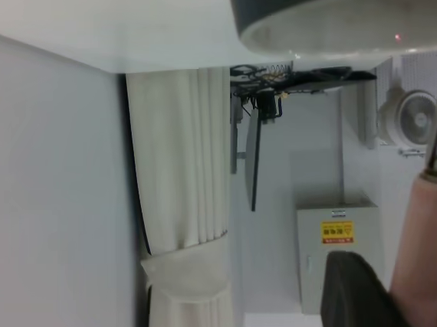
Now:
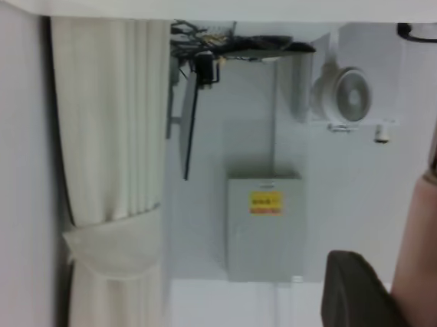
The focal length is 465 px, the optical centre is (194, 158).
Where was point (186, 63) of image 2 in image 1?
[248, 100]
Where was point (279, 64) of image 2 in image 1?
[343, 93]
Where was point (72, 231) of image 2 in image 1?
[148, 259]
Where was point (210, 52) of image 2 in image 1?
[271, 88]
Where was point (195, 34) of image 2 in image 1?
[254, 74]
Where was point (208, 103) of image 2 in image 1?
[272, 136]
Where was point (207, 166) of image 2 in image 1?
[275, 197]
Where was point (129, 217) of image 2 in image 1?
[199, 245]
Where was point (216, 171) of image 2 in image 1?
[284, 202]
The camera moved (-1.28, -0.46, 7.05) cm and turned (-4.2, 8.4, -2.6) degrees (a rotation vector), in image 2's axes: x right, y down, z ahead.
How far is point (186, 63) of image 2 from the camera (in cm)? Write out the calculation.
In image 1: (248, 100)
Lens distortion: small
Without the rotation = (248, 100) rotated by (4.2, -8.4, 2.6) degrees = (183, 66)
Disparity in x = 183 - 186 = -3 px, too small to triangulate
Estimated depth ~ 178.9 cm
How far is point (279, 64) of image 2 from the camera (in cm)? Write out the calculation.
In image 1: (343, 93)
Lens distortion: small
Without the rotation = (343, 93) rotated by (4.2, -8.4, 2.6) degrees = (275, 66)
Disparity in x = 275 - 279 = -4 px, too small to triangulate
Estimated depth ~ 237.5 cm
